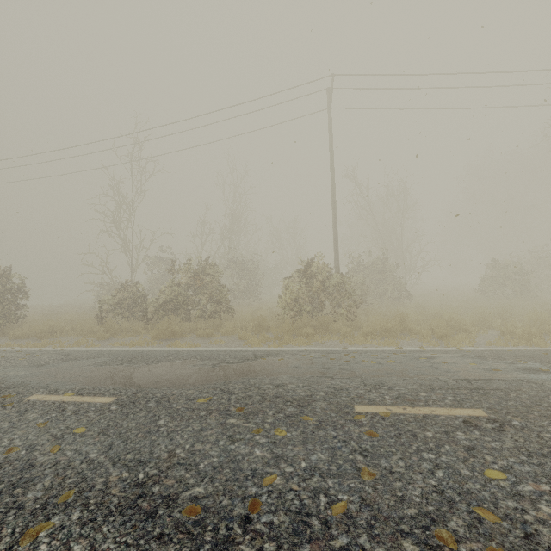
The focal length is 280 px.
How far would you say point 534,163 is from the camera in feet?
105

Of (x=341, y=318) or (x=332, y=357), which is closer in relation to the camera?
(x=332, y=357)

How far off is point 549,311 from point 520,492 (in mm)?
11721

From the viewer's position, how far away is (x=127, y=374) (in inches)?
211

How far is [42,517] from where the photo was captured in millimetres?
2082

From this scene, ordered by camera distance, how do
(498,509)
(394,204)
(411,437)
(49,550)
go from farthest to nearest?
1. (394,204)
2. (411,437)
3. (498,509)
4. (49,550)

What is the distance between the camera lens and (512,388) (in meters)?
3.95

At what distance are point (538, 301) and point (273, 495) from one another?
1815 cm

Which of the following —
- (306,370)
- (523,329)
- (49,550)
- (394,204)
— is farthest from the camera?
(394,204)

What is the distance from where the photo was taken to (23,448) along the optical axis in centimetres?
296

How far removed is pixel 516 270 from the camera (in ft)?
53.1

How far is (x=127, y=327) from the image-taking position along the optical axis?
1180 cm

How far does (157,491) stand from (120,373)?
12.4ft

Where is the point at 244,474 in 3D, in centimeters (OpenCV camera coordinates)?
(-27, 175, 242)

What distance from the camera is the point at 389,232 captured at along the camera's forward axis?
23.7 meters

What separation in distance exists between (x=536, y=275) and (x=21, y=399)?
27.9 meters

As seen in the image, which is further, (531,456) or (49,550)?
(531,456)

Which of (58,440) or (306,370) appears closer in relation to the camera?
(58,440)

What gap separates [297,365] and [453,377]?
267 cm

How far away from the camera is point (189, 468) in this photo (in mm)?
2531

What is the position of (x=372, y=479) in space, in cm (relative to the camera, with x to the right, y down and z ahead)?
(81, 170, 230)

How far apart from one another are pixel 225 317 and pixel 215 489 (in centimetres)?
1136
